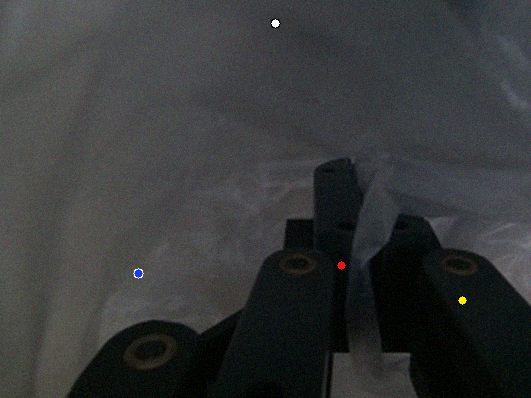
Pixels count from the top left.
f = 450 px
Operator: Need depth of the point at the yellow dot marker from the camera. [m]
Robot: 0.064 m
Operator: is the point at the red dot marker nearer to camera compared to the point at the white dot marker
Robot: yes
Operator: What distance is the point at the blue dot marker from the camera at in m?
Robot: 0.112 m
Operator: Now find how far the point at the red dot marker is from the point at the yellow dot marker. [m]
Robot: 0.024 m
